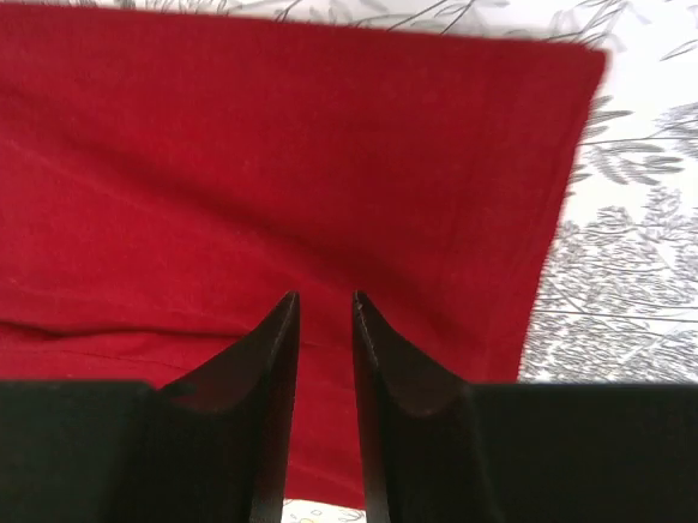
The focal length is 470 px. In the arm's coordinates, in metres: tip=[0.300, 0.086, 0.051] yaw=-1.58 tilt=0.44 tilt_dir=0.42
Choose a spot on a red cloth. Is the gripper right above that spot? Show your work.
Red cloth: pixel (156, 172)
Going straight down, the gripper lands at: (345, 246)
Offset right in the image ≈ -0.073 m
Offset up in the image ≈ 0.026 m
Image right, in the arm's axes = (cos(yaw), sin(yaw)) = (cos(-1.58), sin(-1.58)) = (-0.009, -1.000)
Image up, in the arm's axes = (-sin(yaw), cos(yaw)) = (1.000, -0.009)
Move = offset right · image right + offset up · image up = -0.073 · (-0.009, -1.000) + 0.026 · (1.000, -0.009) = (0.027, 0.073) m
Goal = tip + move = (0.300, 0.086) + (0.027, 0.073) = (0.327, 0.159) m
Length of the move = √(0.027² + 0.073²) = 0.078 m
Lined up (within 0.02 m)? 0.078 ≥ 0.02, so no
